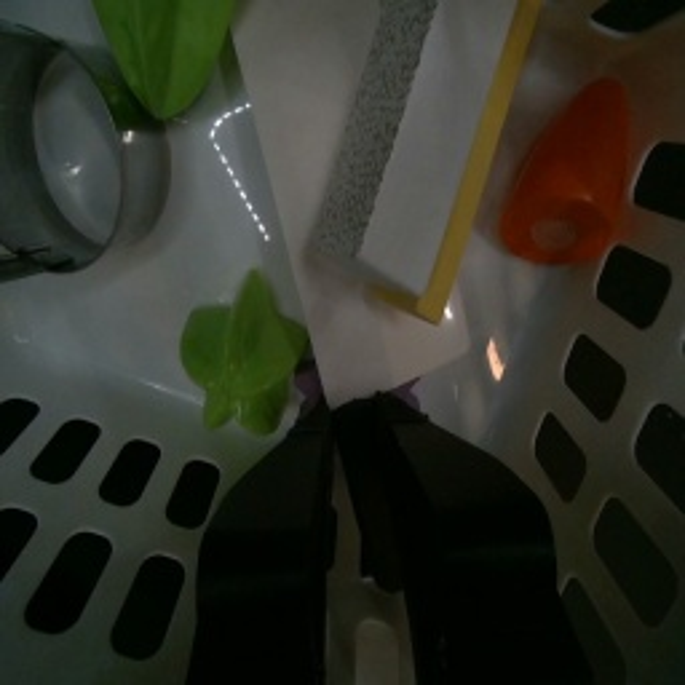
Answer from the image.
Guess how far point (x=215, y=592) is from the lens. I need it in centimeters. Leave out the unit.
6.9
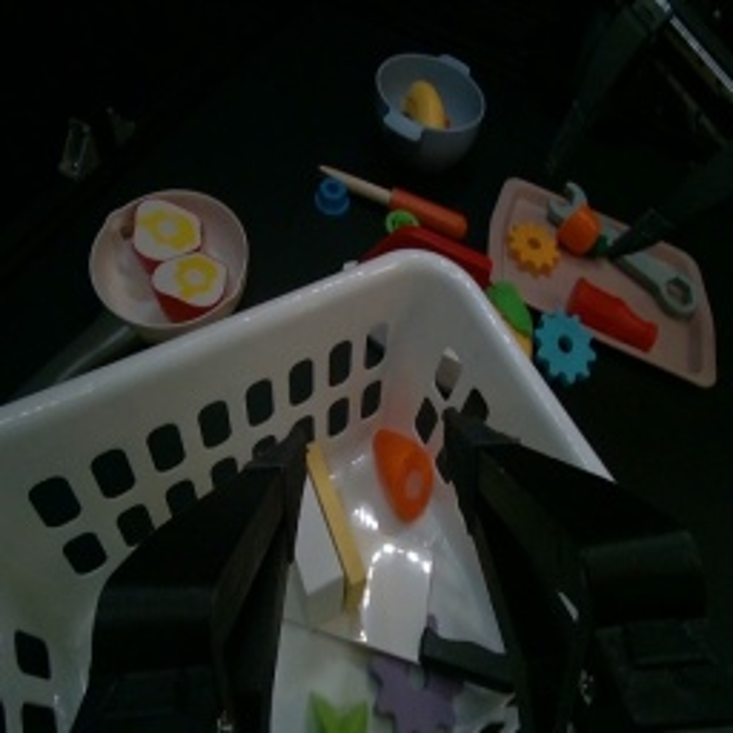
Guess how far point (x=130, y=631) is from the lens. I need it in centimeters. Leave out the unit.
6.9
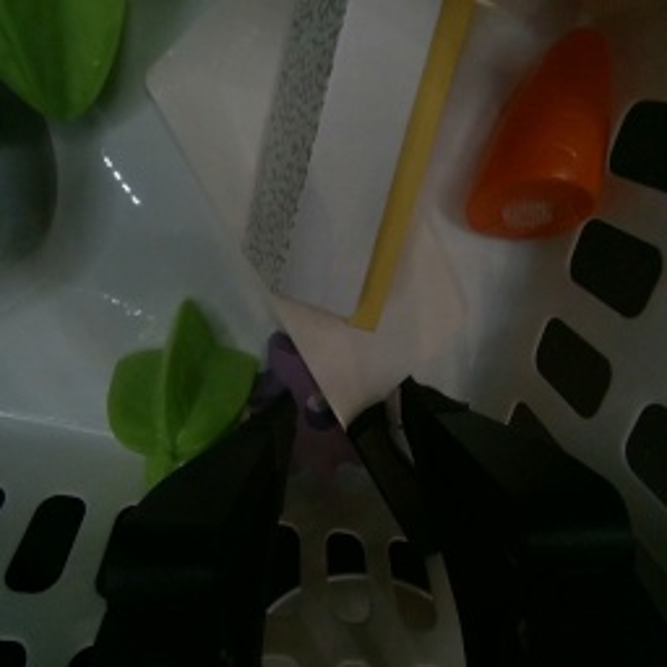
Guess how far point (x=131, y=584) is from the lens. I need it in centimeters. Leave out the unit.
6.9
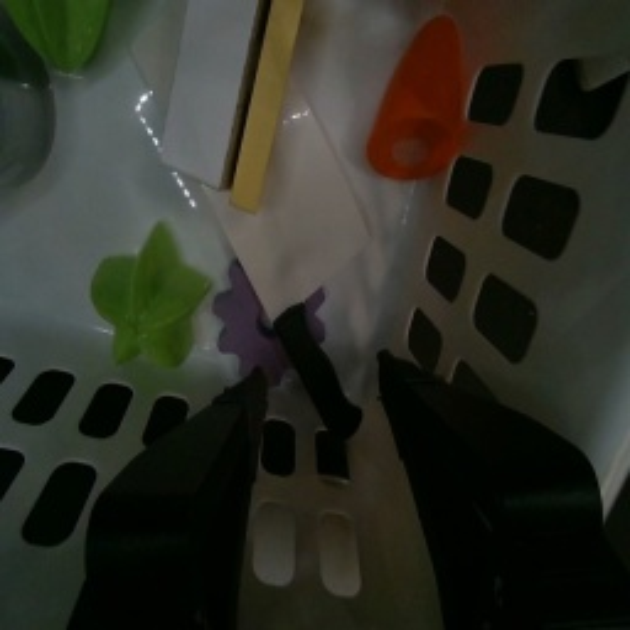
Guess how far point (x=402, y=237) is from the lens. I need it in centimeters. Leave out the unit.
18.5
